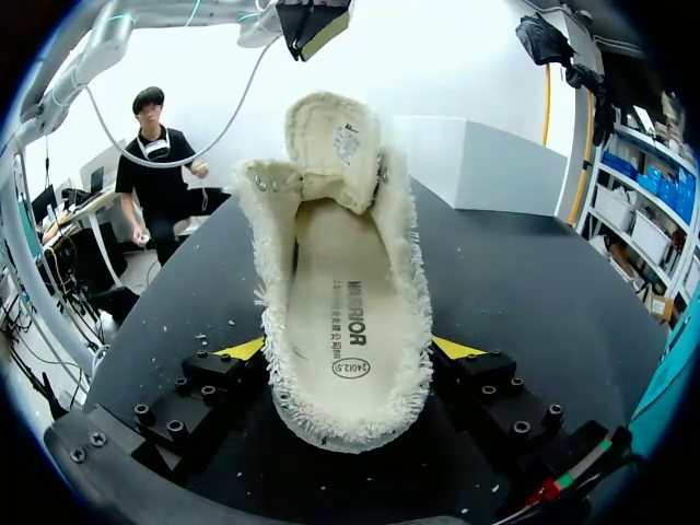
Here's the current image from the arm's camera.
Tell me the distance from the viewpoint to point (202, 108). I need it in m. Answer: 1.042
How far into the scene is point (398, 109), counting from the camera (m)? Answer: 1.194
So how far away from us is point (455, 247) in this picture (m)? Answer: 0.234
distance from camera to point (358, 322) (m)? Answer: 0.118
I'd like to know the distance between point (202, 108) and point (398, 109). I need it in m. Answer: 1.282
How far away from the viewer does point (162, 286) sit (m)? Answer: 0.167
